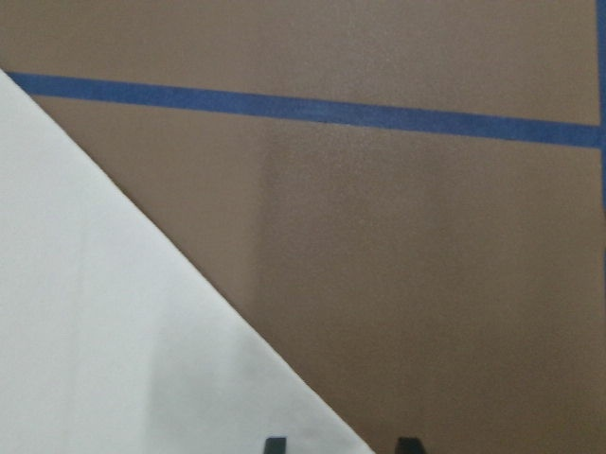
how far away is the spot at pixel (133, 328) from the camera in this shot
About 16.4 centimetres
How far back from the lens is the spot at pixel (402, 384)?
About 15.6 centimetres
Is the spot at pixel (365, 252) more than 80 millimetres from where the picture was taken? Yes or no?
Yes
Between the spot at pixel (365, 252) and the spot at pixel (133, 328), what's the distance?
About 9.2 centimetres
